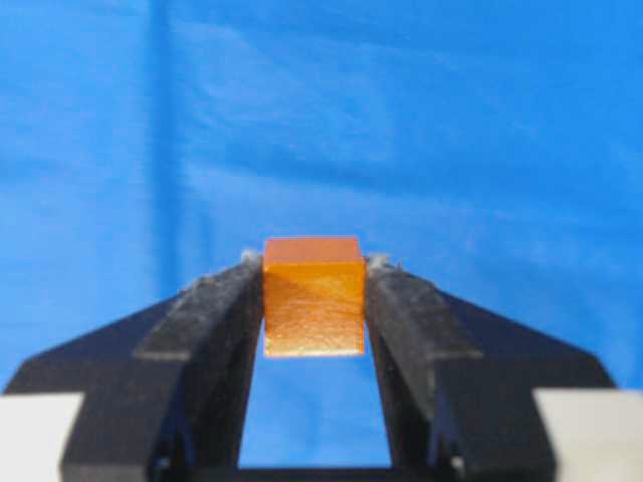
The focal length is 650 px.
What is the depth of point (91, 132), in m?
0.33
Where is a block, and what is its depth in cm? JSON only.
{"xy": [312, 295], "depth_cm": 15.6}
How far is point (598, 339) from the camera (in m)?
0.37
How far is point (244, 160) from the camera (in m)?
0.34
